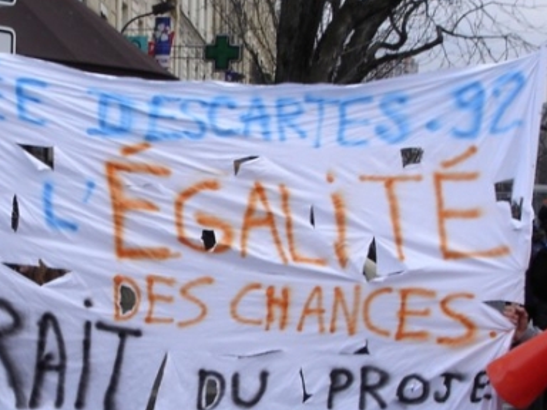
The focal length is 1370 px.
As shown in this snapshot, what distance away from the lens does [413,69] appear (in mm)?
26328

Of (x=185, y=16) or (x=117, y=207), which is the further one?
(x=185, y=16)

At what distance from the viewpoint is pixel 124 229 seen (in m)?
5.23

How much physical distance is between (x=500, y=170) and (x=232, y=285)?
3.64ft

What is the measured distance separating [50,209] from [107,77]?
0.56 metres

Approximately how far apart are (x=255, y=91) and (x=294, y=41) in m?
6.28

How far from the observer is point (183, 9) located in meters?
38.6

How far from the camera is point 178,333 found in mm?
5218

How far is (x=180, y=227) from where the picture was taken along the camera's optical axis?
5.26 meters

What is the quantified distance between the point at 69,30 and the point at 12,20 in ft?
2.79

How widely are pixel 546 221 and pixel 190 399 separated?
11.7 meters

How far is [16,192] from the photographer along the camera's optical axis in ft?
17.0

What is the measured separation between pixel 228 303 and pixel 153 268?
321mm

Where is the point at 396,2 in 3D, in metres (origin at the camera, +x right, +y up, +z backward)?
(1.02, 1.69, -11.83)

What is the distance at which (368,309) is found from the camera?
17.4 feet

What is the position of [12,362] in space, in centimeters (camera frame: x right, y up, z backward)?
(-99, -59, -511)

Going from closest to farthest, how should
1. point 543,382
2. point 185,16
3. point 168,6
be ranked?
point 543,382, point 168,6, point 185,16

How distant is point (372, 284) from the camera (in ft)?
17.4

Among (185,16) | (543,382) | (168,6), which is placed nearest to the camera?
(543,382)

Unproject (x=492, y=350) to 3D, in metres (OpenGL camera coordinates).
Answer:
(0.83, -0.56, -5.28)

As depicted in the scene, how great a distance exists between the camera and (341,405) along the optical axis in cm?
523

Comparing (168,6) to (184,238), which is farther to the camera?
(168,6)

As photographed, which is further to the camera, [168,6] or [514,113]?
[168,6]
